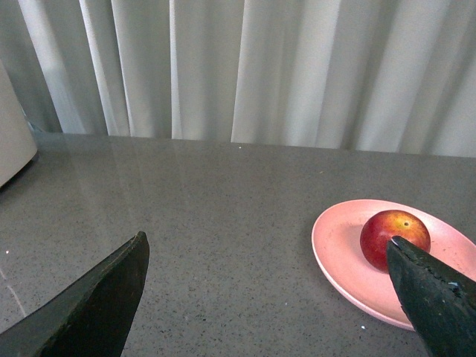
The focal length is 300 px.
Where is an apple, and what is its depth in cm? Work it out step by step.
Position in the image: (389, 223)
Edges: (363, 252), (422, 222)
Apparent size = √((422 − 363)² + (252 − 222)²) = 66 px
Physical size ≈ 7.8 cm
Depth = focal length × physical size ÷ apparent size = 300 × 7.8 ÷ 66 = 35.5 cm
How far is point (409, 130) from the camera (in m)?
0.68
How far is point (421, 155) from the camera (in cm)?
68.0
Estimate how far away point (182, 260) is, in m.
0.41
